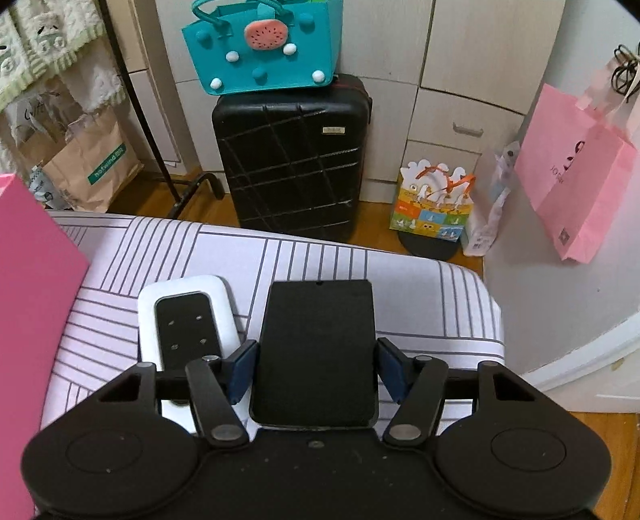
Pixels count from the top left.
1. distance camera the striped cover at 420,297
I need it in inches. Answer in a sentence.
Looking through the camera, the striped cover at 420,297 is about 7.6 in away.
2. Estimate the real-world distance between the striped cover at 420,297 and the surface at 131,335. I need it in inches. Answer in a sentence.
The surface at 131,335 lies at a distance from the striped cover at 420,297 of about 7.9 in.
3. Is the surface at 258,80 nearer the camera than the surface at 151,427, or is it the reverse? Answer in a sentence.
Between the surface at 258,80 and the surface at 151,427, the one more in the foreground is the surface at 151,427.
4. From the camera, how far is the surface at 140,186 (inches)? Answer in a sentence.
The z-distance from the camera to the surface at 140,186 is 46.6 in.
